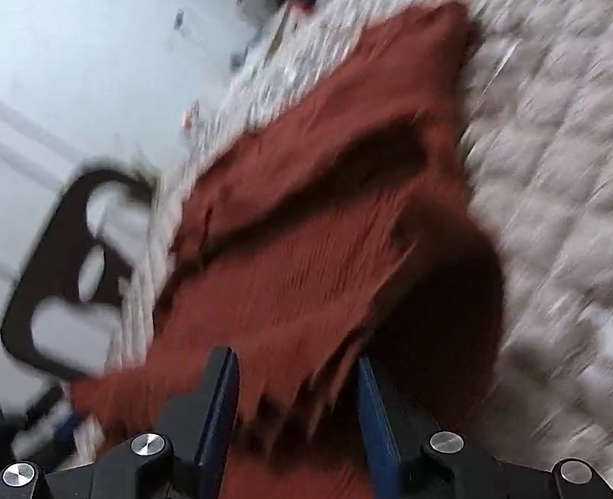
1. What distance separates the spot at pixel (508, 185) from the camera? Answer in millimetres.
Around 166 millimetres
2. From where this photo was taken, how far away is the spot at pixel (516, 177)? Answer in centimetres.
Around 16.4 centimetres
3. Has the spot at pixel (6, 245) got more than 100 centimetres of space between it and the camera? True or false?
True
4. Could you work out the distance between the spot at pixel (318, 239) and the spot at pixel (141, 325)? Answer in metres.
Around 0.334 metres
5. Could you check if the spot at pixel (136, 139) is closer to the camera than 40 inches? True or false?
False
